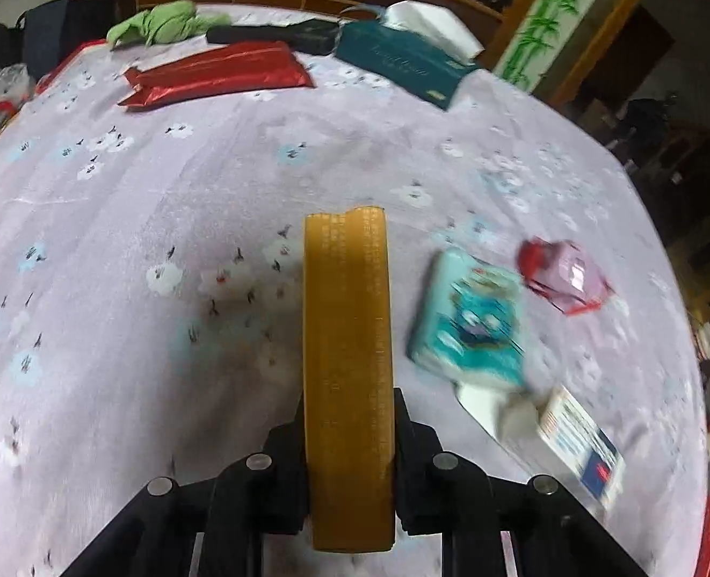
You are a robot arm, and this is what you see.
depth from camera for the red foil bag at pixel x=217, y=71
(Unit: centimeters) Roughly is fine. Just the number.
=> 23
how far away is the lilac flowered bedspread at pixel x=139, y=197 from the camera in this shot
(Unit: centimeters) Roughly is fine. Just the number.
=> 17
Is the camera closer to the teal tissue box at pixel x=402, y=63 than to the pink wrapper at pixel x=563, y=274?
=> no
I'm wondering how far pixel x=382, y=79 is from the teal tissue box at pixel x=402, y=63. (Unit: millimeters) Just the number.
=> 31
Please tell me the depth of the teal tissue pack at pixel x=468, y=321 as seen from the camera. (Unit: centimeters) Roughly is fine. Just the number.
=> 16
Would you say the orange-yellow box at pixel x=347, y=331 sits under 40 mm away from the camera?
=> no
